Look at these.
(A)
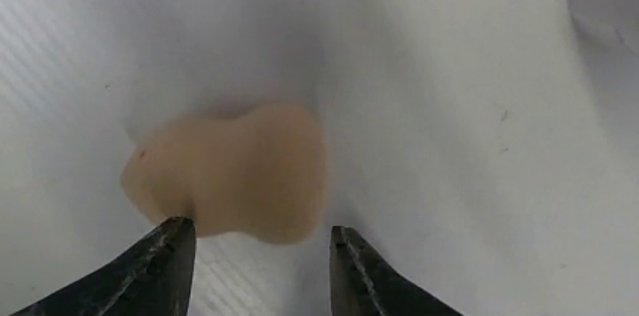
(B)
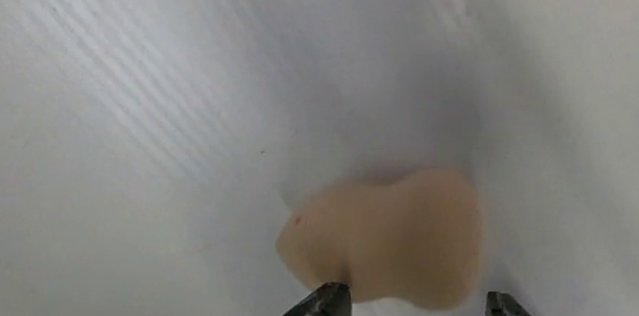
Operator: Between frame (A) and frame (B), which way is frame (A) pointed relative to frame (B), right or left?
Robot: Right
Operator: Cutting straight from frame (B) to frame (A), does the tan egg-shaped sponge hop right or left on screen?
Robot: Left
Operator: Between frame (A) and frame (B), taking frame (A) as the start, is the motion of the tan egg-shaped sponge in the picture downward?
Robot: Yes
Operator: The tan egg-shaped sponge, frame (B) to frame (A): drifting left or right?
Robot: Left
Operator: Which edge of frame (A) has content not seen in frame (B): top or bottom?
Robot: Bottom
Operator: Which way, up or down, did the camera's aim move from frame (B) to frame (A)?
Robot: Down
